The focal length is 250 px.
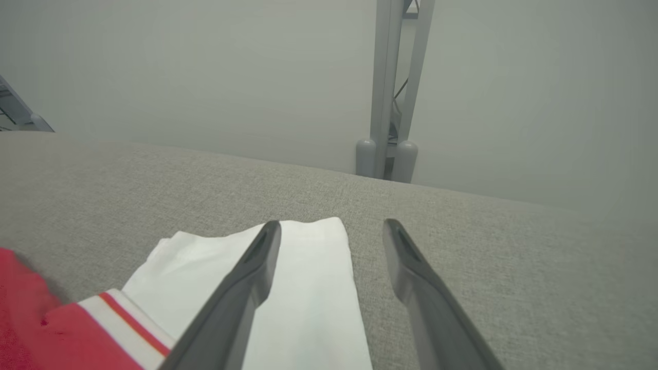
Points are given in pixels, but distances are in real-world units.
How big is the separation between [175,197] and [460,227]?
0.234m

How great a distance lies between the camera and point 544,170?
16.18 inches

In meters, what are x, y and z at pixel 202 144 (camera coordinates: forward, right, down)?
(0.629, -0.313, -0.154)

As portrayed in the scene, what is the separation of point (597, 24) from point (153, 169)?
52.2 centimetres

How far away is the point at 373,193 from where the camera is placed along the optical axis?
214mm

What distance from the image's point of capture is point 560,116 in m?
0.349

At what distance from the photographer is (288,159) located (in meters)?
0.576

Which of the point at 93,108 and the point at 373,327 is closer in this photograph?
the point at 373,327

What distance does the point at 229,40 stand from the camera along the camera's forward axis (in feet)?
1.402

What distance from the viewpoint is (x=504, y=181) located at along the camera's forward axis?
45.1cm

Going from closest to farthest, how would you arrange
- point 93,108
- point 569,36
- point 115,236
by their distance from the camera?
point 115,236, point 569,36, point 93,108

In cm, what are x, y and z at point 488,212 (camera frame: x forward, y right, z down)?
(19.1, 12.1, 0.5)

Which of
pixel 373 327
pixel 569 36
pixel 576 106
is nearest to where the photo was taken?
pixel 373 327

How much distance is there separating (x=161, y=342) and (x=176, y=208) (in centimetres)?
11.1

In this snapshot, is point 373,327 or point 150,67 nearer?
point 373,327

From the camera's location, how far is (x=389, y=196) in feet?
0.688

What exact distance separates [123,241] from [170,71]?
471 millimetres

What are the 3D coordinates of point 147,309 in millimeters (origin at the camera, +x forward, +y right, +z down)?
(148, -107, 61)

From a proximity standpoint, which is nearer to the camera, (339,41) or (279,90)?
(339,41)

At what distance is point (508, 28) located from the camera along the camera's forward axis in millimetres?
305

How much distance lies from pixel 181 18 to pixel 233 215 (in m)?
0.436

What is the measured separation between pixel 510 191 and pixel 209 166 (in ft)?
1.628

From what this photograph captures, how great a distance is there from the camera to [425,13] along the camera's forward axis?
12.81 inches
